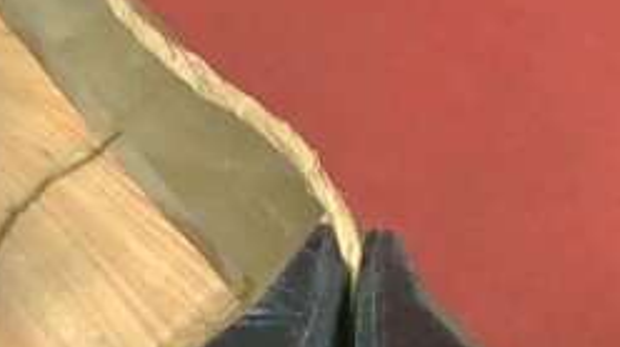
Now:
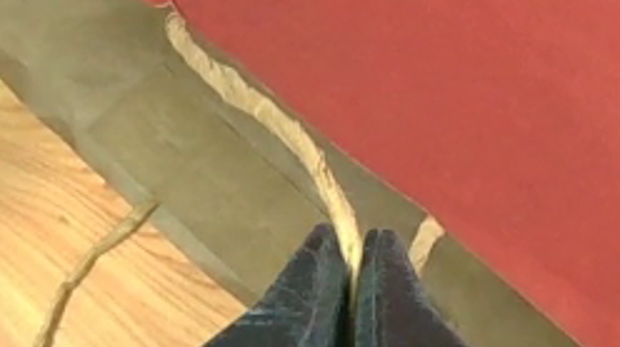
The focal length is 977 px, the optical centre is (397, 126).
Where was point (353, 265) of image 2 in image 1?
on the gripper
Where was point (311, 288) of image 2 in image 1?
on the gripper
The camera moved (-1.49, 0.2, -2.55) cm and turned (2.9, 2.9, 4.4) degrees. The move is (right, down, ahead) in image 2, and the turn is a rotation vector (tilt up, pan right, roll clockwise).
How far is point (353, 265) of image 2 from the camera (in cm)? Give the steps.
In image 1: it moves with the camera, so can't triangulate
Depth by eye ≈ 12.7 cm
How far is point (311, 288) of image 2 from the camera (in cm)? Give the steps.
In image 1: it moves with the camera, so can't triangulate
Depth by eye ≈ 11.5 cm
